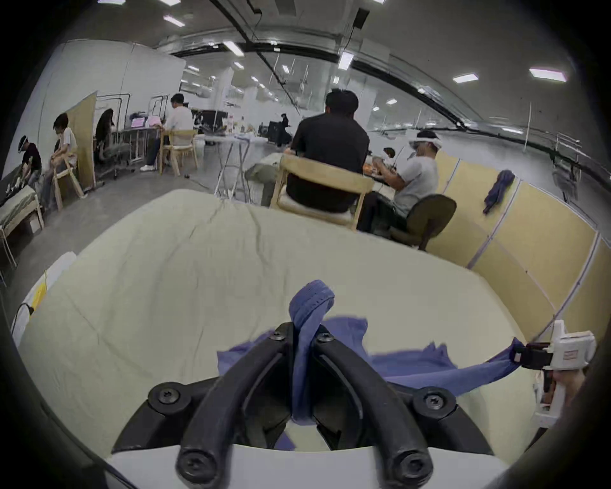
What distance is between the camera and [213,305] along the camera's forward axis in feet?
1.048

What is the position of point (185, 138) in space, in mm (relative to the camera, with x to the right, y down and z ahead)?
(-1780, -1595, 1992)

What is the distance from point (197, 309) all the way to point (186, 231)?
0.949ft

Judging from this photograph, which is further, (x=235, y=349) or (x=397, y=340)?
(x=397, y=340)

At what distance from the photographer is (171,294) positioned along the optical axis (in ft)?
0.986

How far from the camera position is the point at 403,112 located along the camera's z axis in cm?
494.6

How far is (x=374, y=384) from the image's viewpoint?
56 mm

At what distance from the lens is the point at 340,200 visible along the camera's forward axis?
96.5 cm

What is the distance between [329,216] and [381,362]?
2.713 feet

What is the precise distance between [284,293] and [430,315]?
1.486 feet

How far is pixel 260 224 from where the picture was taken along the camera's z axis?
627 mm

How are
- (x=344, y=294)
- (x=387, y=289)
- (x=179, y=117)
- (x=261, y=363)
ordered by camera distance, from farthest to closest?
(x=179, y=117) > (x=387, y=289) > (x=344, y=294) > (x=261, y=363)

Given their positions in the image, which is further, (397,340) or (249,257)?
(249,257)

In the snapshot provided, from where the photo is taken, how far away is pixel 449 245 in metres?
1.620

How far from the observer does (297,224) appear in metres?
0.699

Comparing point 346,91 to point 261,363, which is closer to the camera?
point 261,363

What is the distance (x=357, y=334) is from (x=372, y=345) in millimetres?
52

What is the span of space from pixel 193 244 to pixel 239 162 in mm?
1259

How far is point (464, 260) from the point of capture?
1364mm

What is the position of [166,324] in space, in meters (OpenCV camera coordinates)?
(-0.255, 0.146, 0.249)

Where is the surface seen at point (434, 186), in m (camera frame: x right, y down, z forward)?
(1.009, -0.461, 1.133)

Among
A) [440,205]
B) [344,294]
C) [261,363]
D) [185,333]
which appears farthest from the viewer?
[440,205]

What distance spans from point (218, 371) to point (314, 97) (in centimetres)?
748.2
